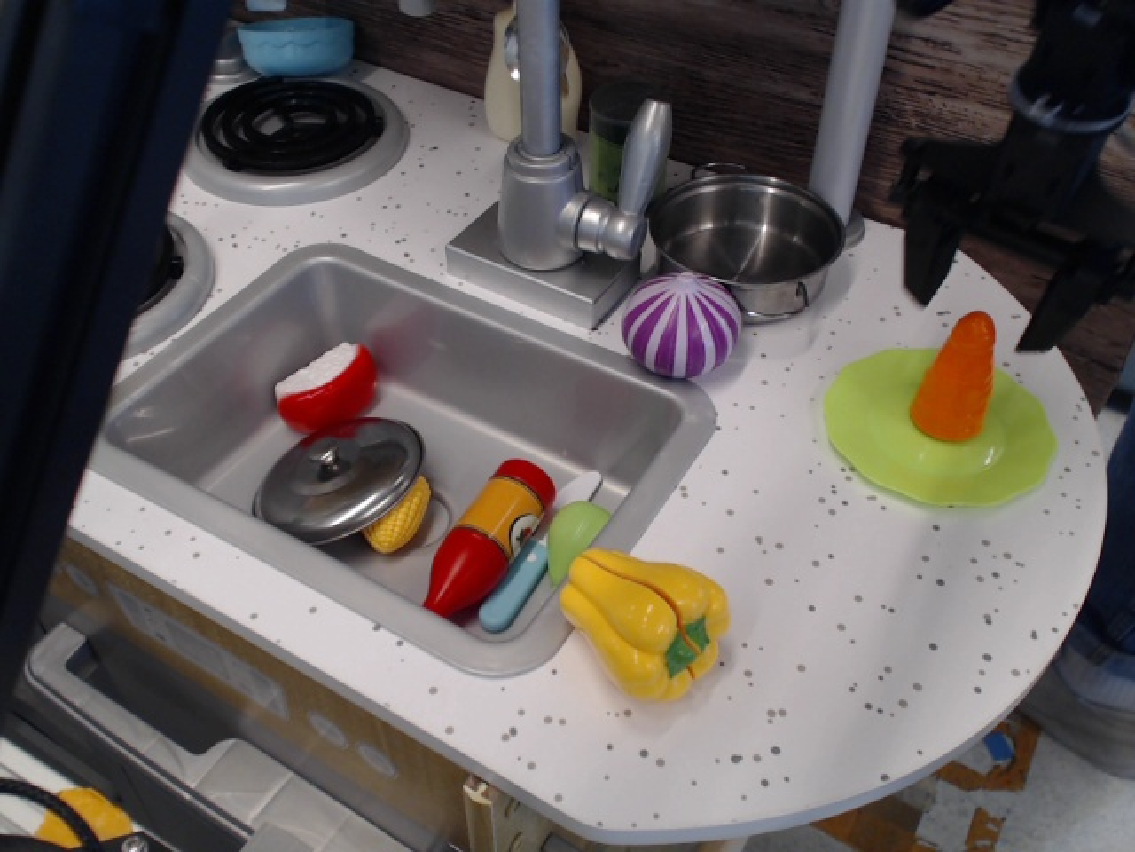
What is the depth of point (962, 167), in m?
0.415
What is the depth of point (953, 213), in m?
0.428
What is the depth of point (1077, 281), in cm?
40.4
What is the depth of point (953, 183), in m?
0.414
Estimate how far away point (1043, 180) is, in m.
0.387
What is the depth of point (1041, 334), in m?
0.432
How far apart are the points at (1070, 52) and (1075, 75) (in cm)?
0.8
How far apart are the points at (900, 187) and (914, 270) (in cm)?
3.6
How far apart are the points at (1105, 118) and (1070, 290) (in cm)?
7.1
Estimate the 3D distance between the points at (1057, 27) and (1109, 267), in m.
0.096
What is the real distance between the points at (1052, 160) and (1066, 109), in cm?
2.2
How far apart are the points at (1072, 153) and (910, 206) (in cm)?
7.3
